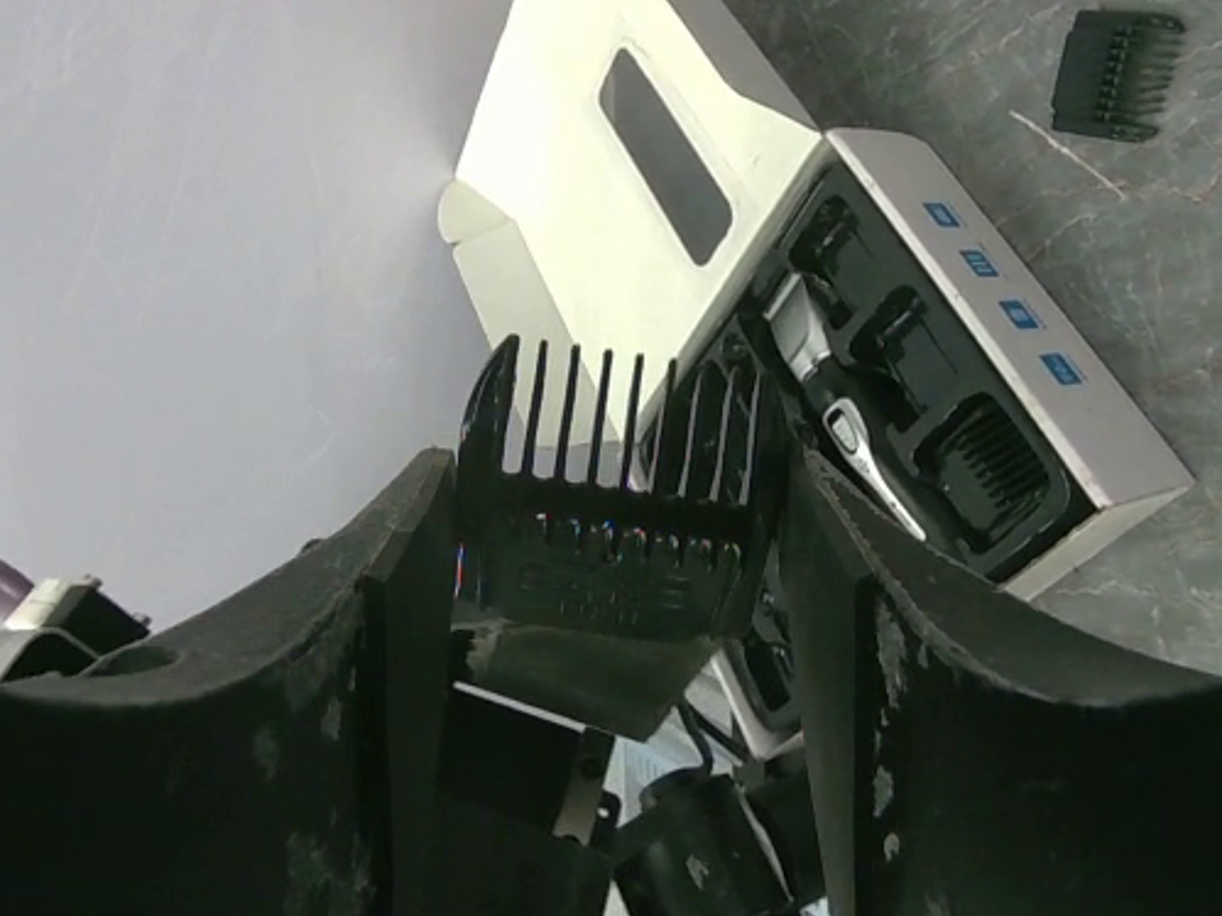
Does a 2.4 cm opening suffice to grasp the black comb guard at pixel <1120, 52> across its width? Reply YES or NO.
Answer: NO
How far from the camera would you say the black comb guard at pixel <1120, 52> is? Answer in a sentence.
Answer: From the viewpoint of this photo, the black comb guard at pixel <1120, 52> is 37.5 cm away.
